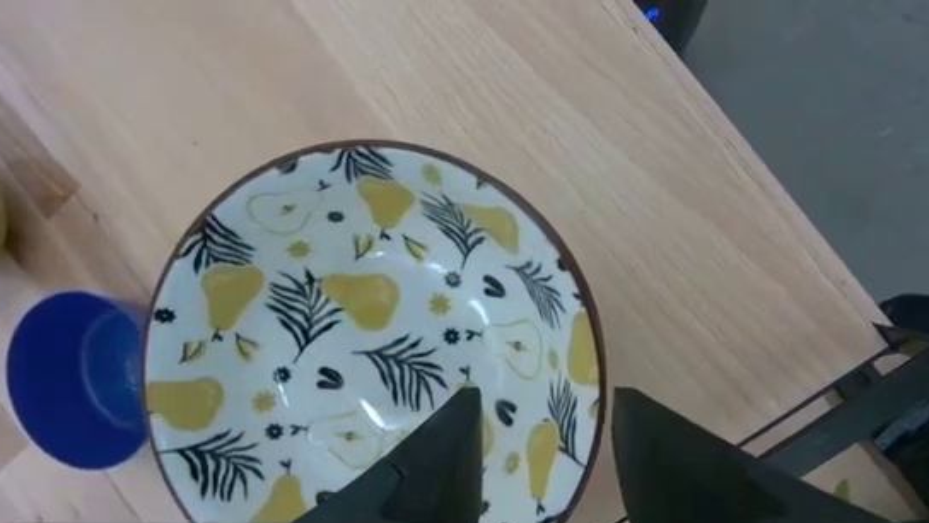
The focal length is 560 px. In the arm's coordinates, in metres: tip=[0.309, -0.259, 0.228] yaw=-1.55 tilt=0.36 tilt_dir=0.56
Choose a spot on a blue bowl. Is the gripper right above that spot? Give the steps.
Blue bowl: pixel (75, 342)
Going straight down, the gripper lands at: (560, 375)
Gap right in the image ≈ -0.357 m
Gap up in the image ≈ -0.021 m, ignoring height (the point only appears above the landing spot because of the viewpoint)
Image right, in the arm's axes = (cos(yaw), sin(yaw)) = (cos(-1.55), sin(-1.55)) = (0.021, -1.000)
Image up, in the arm's axes = (-sin(yaw), cos(yaw)) = (1.000, 0.021)
Move = gap right * image right + gap up * image up = -0.357 * (0.021, -1.000) + (-0.021) * (1.000, 0.021) = (-0.028, 0.357) m
Target = tip + move = (0.309, -0.259) + (-0.028, 0.357) = (0.281, 0.098) m
Length of the move = sqrt((-0.028)^2 + 0.357^2) = 0.358 m
Lined up (within 0.02 m)? 0.358 >= 0.02, so no
